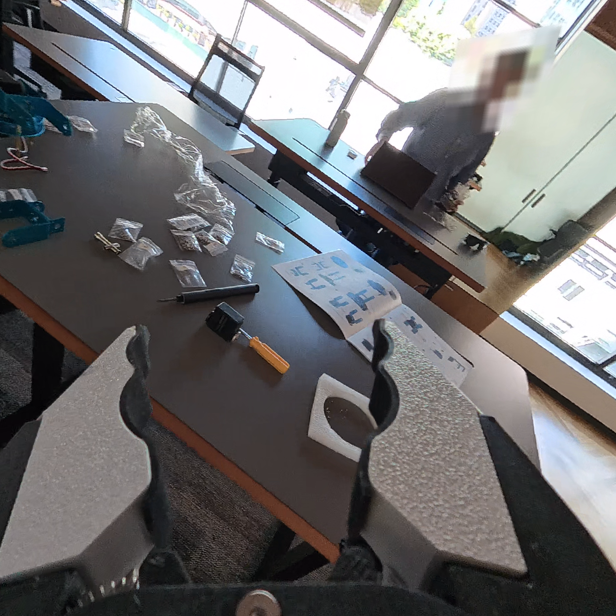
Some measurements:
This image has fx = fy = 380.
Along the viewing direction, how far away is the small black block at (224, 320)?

Roughly 52.0 centimeters.

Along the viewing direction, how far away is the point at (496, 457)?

Roughly 8.0 centimeters.

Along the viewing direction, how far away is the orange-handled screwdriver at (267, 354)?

Roughly 53.9 centimeters.

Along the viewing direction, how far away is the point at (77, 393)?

Roughly 8.8 centimeters.

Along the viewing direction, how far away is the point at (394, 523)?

Roughly 6.5 centimeters.

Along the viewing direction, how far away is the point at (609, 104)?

Roughly 274.9 centimeters.

